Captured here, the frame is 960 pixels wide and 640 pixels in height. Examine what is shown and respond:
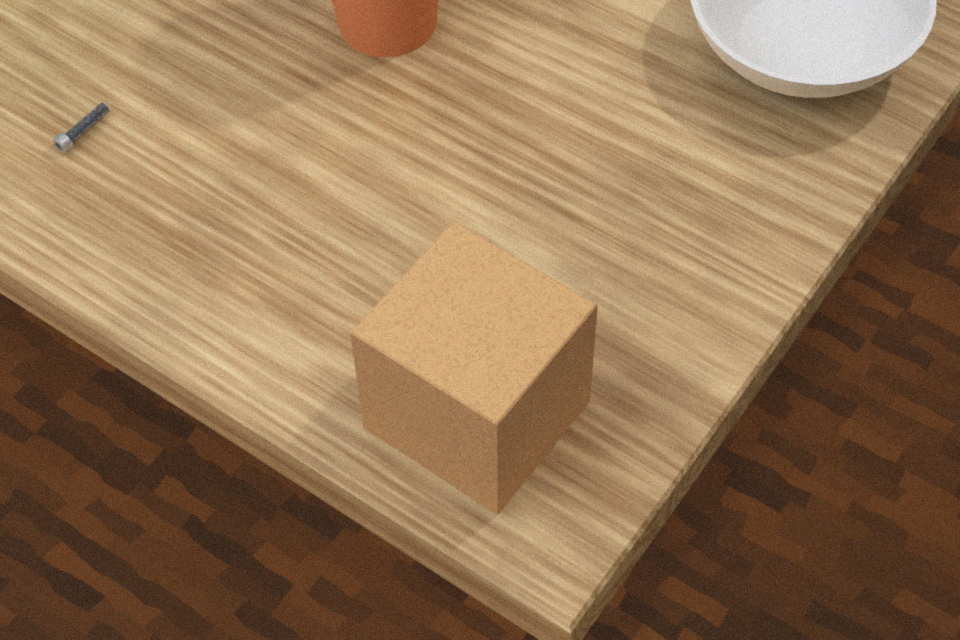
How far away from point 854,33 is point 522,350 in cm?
29.8

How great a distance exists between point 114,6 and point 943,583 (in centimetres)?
91.7

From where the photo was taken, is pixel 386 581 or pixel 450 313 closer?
pixel 450 313

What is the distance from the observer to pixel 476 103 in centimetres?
84.3

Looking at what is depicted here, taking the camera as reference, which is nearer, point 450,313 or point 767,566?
point 450,313

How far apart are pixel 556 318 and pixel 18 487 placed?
97.3cm

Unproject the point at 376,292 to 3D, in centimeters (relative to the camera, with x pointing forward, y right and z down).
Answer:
(78.2, -4.7, -1.3)

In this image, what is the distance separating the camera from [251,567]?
1.488m

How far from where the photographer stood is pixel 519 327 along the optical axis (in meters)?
0.678

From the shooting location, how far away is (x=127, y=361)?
77.8 cm

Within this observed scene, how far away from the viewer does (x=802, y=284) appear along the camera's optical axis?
0.781 m

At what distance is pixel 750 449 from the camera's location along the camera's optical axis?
1546 mm

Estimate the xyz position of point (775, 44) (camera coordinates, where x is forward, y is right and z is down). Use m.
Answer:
(0.857, 0.148, -0.138)

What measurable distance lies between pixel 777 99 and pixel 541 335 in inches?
9.26

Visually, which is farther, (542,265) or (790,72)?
(790,72)

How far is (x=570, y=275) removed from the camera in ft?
2.577

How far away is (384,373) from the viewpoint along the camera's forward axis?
0.686 meters
